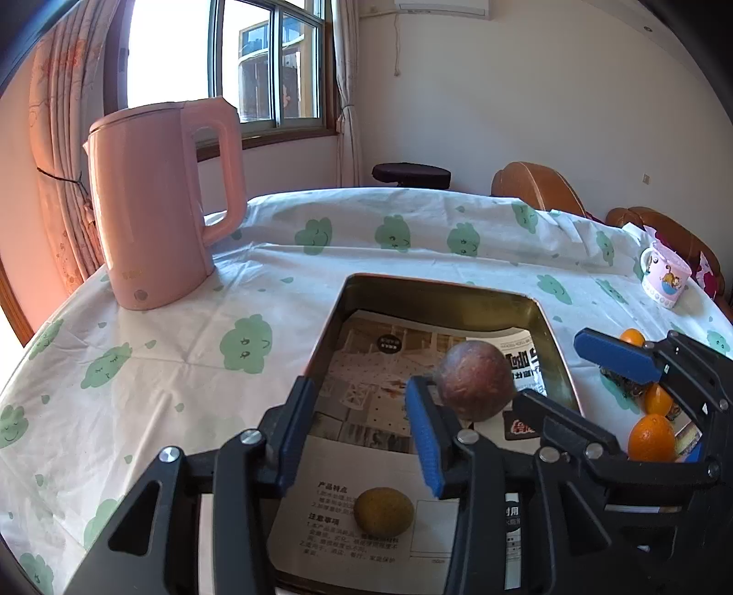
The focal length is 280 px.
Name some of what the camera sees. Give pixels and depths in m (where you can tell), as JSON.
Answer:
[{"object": "oranges", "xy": [652, 438]}, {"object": "tin tray", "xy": [557, 353], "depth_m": 0.143}, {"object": "counter", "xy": [183, 348], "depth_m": 0.202}, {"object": "pink kettle", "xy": [161, 206], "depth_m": 0.214}, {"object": "small yellow-green fruit", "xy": [384, 511], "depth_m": 0.100}]

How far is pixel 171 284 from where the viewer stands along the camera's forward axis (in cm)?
25.1

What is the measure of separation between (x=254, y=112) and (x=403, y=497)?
180.7 cm

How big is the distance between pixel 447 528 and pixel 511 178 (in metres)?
1.844

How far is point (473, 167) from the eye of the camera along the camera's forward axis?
6.675 ft

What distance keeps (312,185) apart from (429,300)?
1.893 metres

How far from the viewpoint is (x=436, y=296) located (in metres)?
0.207

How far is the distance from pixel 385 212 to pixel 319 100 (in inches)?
80.93

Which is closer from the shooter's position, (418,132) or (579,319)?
(579,319)

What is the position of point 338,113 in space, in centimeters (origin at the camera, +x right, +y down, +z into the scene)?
(-16.2, -159.7, 182.1)

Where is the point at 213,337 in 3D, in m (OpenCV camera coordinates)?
(-0.123, 0.021, 0.215)

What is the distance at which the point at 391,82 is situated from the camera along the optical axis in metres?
1.780

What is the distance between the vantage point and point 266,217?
334mm

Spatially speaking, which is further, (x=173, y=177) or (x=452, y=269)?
(x=452, y=269)

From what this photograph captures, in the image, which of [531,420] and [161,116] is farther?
[161,116]

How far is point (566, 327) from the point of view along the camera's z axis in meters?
0.224

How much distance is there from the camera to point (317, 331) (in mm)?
224

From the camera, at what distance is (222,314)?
239mm
